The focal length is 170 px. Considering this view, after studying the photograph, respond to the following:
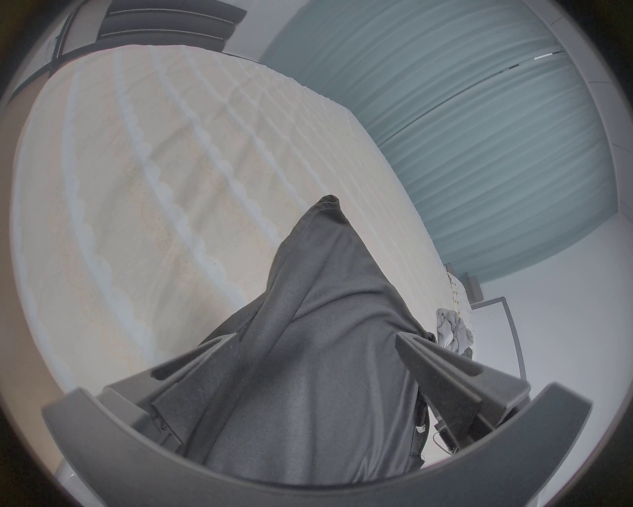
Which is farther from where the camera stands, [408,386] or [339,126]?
[339,126]

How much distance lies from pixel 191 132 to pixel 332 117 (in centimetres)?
60.2

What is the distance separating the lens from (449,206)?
119.8 centimetres

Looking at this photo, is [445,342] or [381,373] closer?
[381,373]

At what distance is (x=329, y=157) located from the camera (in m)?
0.361

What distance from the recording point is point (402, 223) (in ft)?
1.978

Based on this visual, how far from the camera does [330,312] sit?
198 mm

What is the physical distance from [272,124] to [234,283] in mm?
282

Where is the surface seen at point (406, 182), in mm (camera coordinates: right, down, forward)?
(767, -597, 1287)

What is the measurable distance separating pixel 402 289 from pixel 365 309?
0.188 meters

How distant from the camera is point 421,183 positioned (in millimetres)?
1227

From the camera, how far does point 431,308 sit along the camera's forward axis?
1.730 ft

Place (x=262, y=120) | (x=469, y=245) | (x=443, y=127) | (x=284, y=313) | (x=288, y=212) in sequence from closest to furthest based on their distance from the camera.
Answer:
(x=284, y=313), (x=288, y=212), (x=262, y=120), (x=443, y=127), (x=469, y=245)

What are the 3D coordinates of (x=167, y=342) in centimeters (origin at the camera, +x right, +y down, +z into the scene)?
(-10.4, 6.2, 8.8)

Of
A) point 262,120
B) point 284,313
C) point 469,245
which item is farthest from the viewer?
point 469,245

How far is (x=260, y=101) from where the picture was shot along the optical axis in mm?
261

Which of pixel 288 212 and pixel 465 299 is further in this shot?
pixel 465 299

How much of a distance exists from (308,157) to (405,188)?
133.5cm

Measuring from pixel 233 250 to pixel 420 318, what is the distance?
0.490 metres

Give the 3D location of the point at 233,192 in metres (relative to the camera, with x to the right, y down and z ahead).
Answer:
(-0.088, -0.065, 0.166)

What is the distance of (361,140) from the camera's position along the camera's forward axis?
72.4cm

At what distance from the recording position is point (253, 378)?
114 millimetres

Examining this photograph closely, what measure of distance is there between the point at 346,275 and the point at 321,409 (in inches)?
6.69
